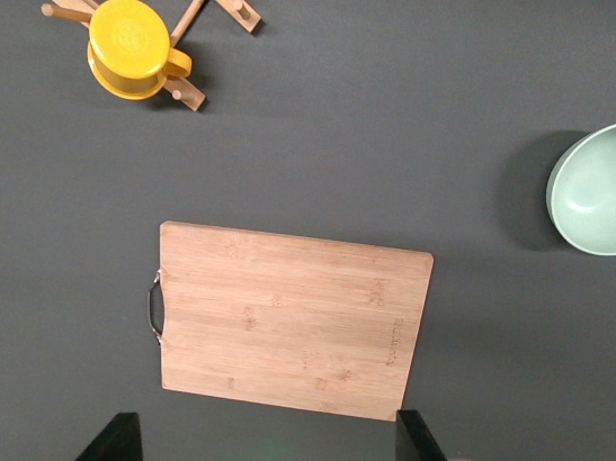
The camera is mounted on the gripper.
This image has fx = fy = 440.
the wooden cutting board at x=285, y=321 distance to camera: 0.554 m
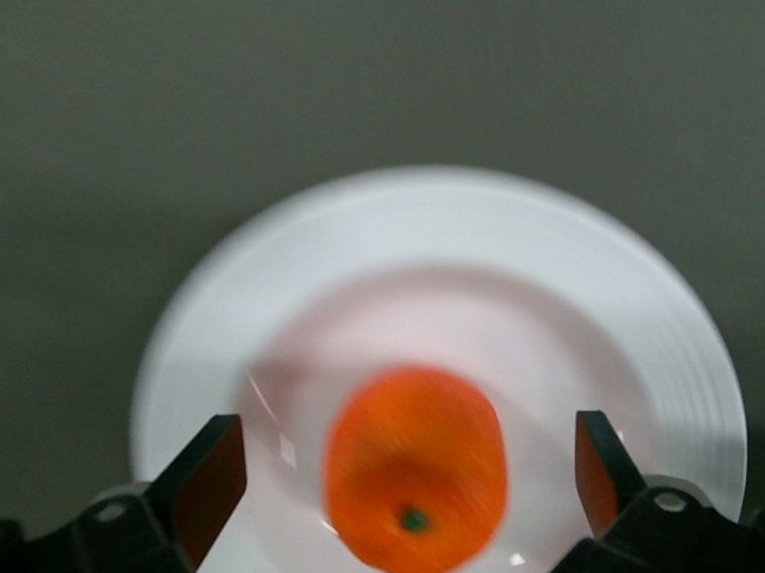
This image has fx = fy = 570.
the white plate at x=483, y=274 distance to camera: 0.207 m
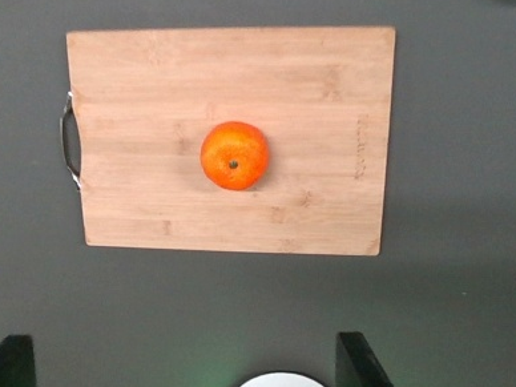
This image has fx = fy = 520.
the wooden cutting board at x=152, y=92 distance to camera: 0.535 m
